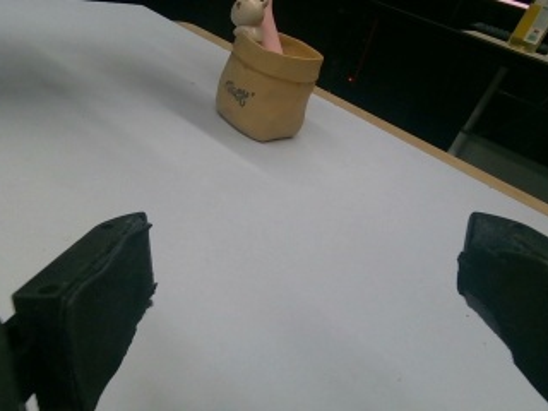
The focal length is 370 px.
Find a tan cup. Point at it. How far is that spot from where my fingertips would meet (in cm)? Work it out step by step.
Where the fingertips would meet: pixel (304, 227), depth ≈ 11.2 cm
Tan cup: pixel (266, 84), depth ≈ 29.7 cm
Forward = object depth - fingertip depth = 29.7 - 11.2 = 18.5 cm
Right of the fingertips ≈ -1.6 cm
Down from the fingertips ≈ -10.3 cm
Total distance = √(forward² + right² + down²) = √(18.5² + (-1.6)² + (-10.3)²) = 21.2 cm
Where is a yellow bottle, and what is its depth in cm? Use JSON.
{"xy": [538, 21], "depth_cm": 104.5}
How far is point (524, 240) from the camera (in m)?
0.077
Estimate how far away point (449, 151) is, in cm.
158.1
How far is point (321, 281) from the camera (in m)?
0.207
